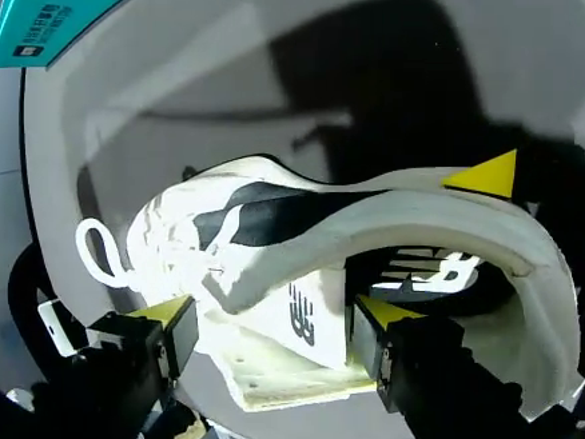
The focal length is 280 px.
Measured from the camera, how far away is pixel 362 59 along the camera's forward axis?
14.7 centimetres

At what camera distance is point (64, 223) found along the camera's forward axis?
0.41 metres

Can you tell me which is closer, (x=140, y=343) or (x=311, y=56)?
(x=140, y=343)

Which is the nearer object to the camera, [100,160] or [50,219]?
[100,160]

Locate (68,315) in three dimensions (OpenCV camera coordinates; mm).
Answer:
(-1681, 777, 1559)

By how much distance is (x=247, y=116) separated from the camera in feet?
0.62

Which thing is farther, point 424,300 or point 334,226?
point 424,300

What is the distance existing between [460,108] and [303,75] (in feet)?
0.33

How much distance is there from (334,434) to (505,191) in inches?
12.11

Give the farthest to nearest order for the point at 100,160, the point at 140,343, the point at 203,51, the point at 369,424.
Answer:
1. the point at 100,160
2. the point at 369,424
3. the point at 203,51
4. the point at 140,343

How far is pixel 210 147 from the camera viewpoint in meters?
0.21

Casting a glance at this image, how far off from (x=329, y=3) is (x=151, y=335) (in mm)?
199

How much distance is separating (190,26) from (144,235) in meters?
0.18

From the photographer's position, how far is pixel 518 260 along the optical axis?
0.06 metres

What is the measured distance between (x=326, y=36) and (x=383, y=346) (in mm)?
171

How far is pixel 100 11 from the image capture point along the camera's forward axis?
0.22m

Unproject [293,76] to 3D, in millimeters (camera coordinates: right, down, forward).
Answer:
(1, -93, 168)

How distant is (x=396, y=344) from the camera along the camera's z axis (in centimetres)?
7.1

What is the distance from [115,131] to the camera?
0.26 metres

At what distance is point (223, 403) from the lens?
32.5 cm

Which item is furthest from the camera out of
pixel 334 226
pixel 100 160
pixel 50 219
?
pixel 50 219

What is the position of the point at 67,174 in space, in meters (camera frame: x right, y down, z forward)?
(-0.375, -0.067, 0.358)
